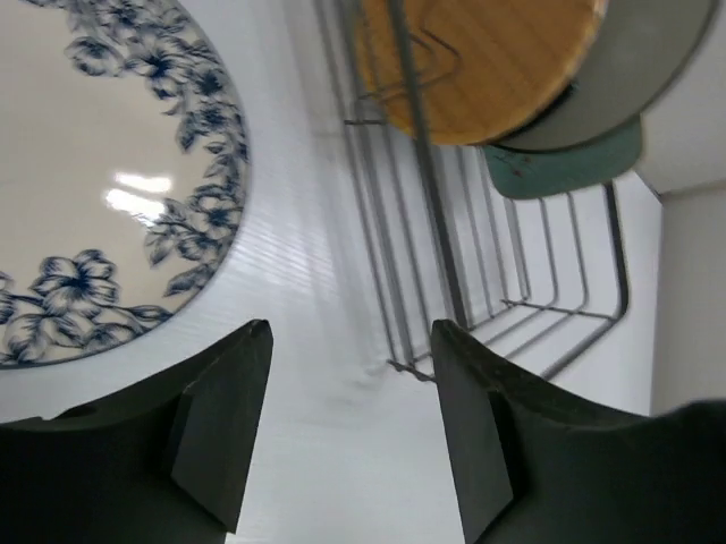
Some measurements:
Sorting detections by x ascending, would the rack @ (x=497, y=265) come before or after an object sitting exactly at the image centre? After
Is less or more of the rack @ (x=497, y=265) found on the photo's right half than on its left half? More
